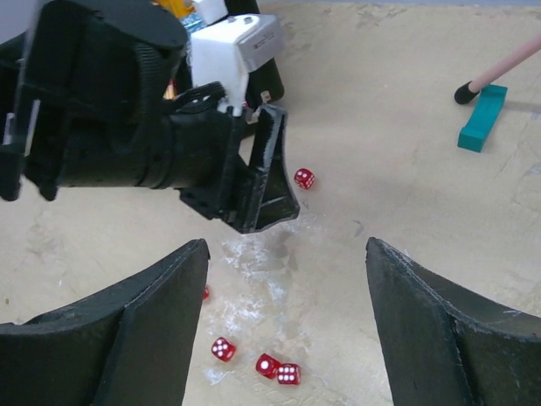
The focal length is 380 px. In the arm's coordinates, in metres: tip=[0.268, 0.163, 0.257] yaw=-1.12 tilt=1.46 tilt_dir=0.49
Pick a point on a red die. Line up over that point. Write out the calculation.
Red die: at (222, 348)
Going straight down, the gripper lands at: (366, 385)
Error right in the image ≈ -0.132 m
Error up in the image ≈ 0.037 m
Image right, in the arm's axes = (cos(yaw), sin(yaw)) = (cos(-1.12), sin(-1.12)) = (0.436, -0.900)
Image up, in the arm's axes = (-sin(yaw), cos(yaw)) = (0.900, 0.436)
Move = error right · image right + error up · image up = -0.132 · (0.436, -0.900) + 0.037 · (0.900, 0.436) = (-0.024, 0.135) m
Target = tip + move = (0.268, 0.163) + (-0.024, 0.135) = (0.244, 0.298) m
Length of the move = √((-0.024)² + 0.135²) = 0.137 m
Lined up before moving (within 0.02 m)? 0.137 ≥ 0.02, so no
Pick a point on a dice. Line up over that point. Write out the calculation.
Dice: at (266, 367)
Going straight down, the gripper lands at: (366, 385)
Error right in the image ≈ -0.087 m
Error up in the image ≈ 0.018 m
Image right, in the arm's axes = (cos(yaw), sin(yaw)) = (cos(-1.12), sin(-1.12)) = (0.436, -0.900)
Image up, in the arm's axes = (-sin(yaw), cos(yaw)) = (0.900, 0.436)
Move = error right · image right + error up · image up = -0.087 · (0.436, -0.900) + 0.018 · (0.900, 0.436) = (-0.022, 0.086) m
Target = tip + move = (0.268, 0.163) + (-0.022, 0.086) = (0.246, 0.249) m
Length of the move = √((-0.022)² + 0.086²) = 0.089 m
Lined up before moving (within 0.02 m)? 0.089 ≥ 0.02, so no
